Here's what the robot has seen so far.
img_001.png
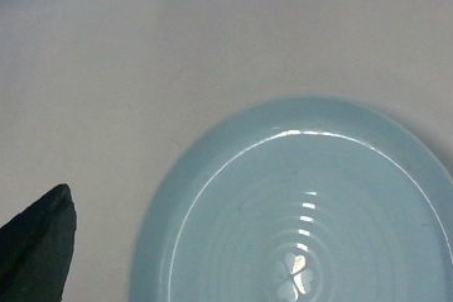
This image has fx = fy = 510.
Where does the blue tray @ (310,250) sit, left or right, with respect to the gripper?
Right

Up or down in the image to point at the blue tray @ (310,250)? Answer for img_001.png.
Down

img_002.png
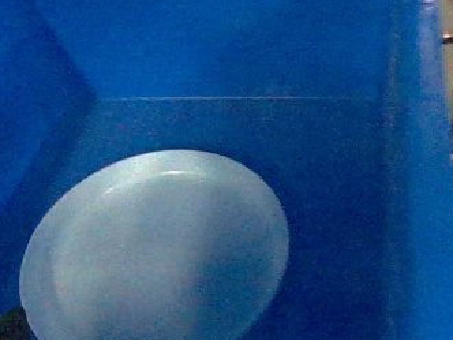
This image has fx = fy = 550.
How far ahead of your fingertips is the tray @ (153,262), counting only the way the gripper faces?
About 9.7 inches

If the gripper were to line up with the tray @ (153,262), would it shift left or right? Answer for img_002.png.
Left

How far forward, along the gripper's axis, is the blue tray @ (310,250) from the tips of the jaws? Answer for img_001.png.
About 4.1 inches

